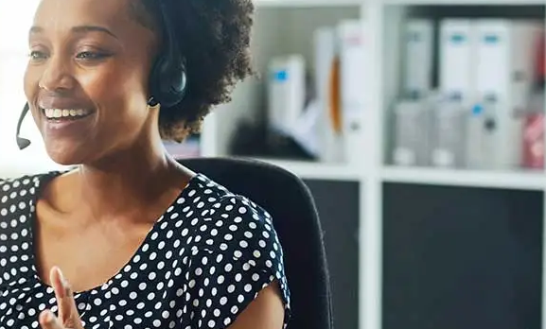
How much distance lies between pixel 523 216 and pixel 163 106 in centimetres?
165

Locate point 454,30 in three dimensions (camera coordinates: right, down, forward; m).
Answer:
(0.41, -0.31, 3.19)

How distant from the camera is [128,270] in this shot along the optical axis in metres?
1.45

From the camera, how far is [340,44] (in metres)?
3.28

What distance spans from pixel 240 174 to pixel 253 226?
15 centimetres

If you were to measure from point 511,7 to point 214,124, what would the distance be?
759 mm

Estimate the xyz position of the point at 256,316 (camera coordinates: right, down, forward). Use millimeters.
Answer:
(-16, 152, 1371)

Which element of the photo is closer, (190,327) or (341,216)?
(190,327)

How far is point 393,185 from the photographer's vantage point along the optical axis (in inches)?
125

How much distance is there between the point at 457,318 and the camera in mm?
3119

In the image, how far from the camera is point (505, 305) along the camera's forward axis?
10.1 feet

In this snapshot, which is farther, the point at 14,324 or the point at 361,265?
the point at 361,265

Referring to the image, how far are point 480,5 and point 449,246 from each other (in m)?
0.59

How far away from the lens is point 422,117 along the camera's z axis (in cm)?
322

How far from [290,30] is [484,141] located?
24.2 inches

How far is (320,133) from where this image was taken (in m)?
3.32

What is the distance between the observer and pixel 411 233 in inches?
125

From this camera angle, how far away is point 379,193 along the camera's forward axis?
3198 millimetres

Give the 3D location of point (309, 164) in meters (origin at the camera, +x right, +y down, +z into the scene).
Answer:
(0.09, 0.00, 3.26)

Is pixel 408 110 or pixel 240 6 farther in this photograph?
pixel 408 110

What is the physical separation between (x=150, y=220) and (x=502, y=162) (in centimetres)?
179
